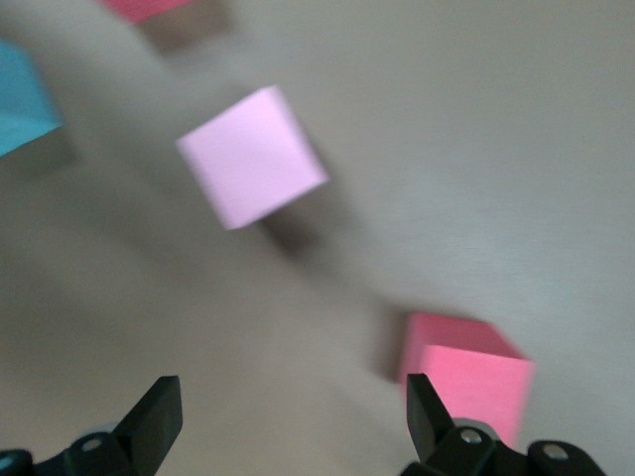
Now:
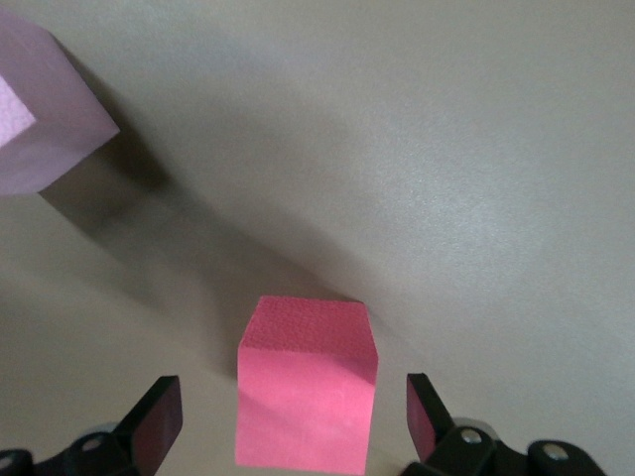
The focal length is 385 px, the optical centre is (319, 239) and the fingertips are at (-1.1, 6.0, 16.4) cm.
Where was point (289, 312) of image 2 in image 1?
[441, 325]
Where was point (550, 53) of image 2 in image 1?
out of view
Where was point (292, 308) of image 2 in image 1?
[444, 323]
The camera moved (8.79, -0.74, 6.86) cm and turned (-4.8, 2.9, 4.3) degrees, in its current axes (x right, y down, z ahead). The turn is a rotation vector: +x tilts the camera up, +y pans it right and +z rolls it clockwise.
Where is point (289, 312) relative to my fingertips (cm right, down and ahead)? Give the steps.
In image 1: (441, 325)
Lens distortion: small
With the camera's turn undone = (441, 325) rotated by (4.8, -2.9, -4.3) degrees = (423, 282)
Parallax in x = 423 - 289 = 134 px
Pixels from centre = 423 - 319 = 104 px
Depth = (focal length · move right - pixels from centre · move ahead) / parallax = (385 · 8.79 - 104 · 6.86) / 134 = (3384.15 - 713.44) / 134 = 2670.71 / 134 = 19.9 cm
Right of the camera = (x - centre x) · depth / focal length = (289 - 319) · 19.9 / 385 = -1.6 cm
Down from the camera = (y - centre y) · depth / focal length = (312 - 239) · 19.9 / 385 = 3.8 cm
From the fingertips = (right, down, depth) - fingertips = (-1.6, 3.8, 19.9) - (-1.1, 6.0, 16.4) = (-0.5, -2.2, 3.5) cm
Would the fingertips close on that exact spot? no
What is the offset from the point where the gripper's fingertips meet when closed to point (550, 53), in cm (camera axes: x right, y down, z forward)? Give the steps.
In image 1: out of view, so can't triangulate
Estimated depth ≈ 18.7 cm
Right of the camera ≈ 11.3 cm
Down from the camera ≈ -9.2 cm
From the fingertips = (right, down, depth) - fingertips = (11.3, -9.2, 18.7) - (-1.1, 6.0, 16.4) = (12.4, -15.2, 2.3) cm
Would the fingertips close on that exact spot? no
